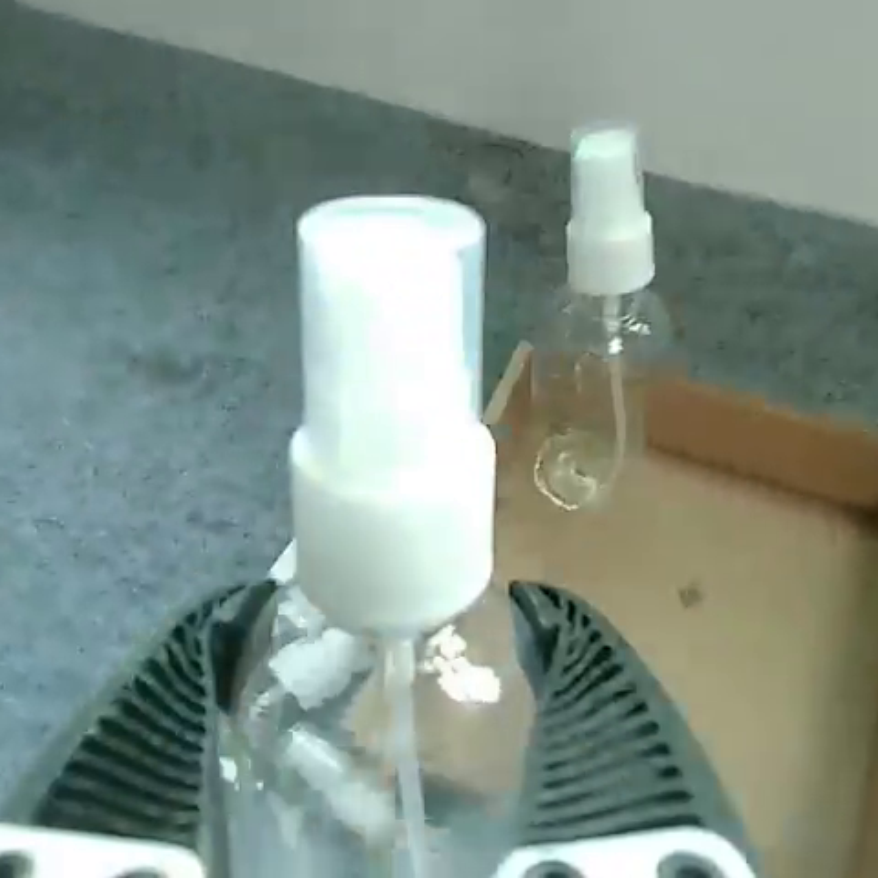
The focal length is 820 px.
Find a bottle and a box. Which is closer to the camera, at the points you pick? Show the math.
Bottle: at (600, 342), depth ≈ 23.9 cm
Box: at (783, 558), depth ≈ 28.8 cm
Compare the depths: 23.9 < 28.8
Closer to the camera: bottle
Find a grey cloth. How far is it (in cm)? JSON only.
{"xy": [55, 205], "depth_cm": 42.2}
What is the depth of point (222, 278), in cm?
38.5
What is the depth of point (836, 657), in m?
0.268
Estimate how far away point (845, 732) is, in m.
0.256
